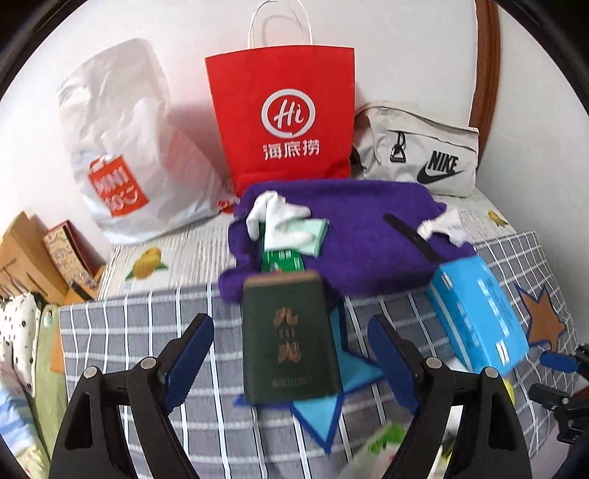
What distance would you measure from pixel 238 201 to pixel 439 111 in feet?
1.945

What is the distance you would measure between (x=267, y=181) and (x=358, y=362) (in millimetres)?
326

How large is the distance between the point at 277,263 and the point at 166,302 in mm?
156

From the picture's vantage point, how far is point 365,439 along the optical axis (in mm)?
158

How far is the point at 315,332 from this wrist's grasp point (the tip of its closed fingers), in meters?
0.064

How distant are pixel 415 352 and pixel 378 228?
0.296m

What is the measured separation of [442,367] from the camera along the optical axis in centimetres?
6.3

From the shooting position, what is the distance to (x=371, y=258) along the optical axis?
11.95 inches

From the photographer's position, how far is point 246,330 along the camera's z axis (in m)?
0.189

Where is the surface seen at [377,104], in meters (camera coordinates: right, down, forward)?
(0.165, -0.288, 0.336)

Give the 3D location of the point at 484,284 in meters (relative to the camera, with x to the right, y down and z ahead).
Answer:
(0.235, 0.034, 0.197)

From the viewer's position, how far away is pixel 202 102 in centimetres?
35.4

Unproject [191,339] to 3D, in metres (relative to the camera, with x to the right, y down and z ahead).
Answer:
(-0.042, 0.035, 0.085)

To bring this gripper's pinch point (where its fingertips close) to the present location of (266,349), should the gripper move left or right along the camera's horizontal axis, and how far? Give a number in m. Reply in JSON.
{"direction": "left", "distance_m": 0.020}

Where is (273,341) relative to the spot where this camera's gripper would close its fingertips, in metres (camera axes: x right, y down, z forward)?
(-0.014, 0.036, 0.049)

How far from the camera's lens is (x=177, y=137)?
0.894 ft

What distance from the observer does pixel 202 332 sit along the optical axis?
0.096 metres

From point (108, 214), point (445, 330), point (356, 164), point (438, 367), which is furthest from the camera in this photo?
point (356, 164)

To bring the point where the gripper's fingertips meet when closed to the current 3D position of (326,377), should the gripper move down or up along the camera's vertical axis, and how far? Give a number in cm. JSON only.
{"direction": "down", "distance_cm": 6.0}

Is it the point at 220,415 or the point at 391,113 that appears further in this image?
the point at 391,113

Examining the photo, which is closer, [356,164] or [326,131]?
[326,131]

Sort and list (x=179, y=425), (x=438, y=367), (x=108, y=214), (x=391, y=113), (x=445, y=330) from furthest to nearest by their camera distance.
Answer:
(x=391, y=113)
(x=108, y=214)
(x=445, y=330)
(x=179, y=425)
(x=438, y=367)

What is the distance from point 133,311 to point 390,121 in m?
0.533

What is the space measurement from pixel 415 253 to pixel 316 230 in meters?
0.153

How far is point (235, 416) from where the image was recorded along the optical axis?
18.4 cm

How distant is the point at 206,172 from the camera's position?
1.141 ft

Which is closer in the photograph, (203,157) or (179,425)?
(179,425)
